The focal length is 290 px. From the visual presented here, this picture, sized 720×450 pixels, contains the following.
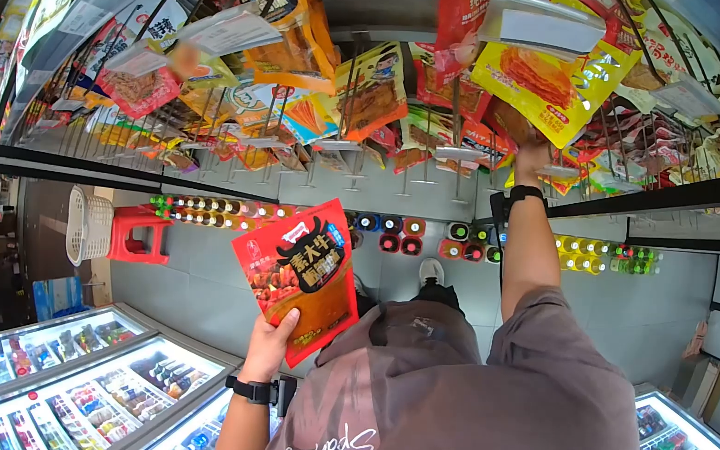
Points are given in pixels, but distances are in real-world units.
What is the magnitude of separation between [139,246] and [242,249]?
206.6 centimetres

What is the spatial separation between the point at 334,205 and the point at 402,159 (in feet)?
2.605

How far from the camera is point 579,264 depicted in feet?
3.513

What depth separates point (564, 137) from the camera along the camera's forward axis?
317 millimetres

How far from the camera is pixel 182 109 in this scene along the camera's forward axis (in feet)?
2.518

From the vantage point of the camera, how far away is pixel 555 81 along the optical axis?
0.269 meters

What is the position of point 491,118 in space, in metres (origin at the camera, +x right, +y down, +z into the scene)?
(0.324, -0.268, 0.620)

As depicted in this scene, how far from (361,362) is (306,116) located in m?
0.504

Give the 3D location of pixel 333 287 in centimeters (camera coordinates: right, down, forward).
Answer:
(-4.5, 10.4, 46.3)

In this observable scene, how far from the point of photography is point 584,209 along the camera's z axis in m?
0.394

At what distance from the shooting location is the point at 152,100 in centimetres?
46.3

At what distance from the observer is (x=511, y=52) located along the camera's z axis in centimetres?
28.8

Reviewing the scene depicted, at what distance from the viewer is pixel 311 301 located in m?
0.436

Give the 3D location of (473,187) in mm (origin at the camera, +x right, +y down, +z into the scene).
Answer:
(500, -169, 1181)

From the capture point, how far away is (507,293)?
0.359m

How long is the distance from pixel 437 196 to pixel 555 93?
940mm

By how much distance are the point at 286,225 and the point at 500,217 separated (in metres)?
0.379

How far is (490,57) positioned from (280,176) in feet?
3.725
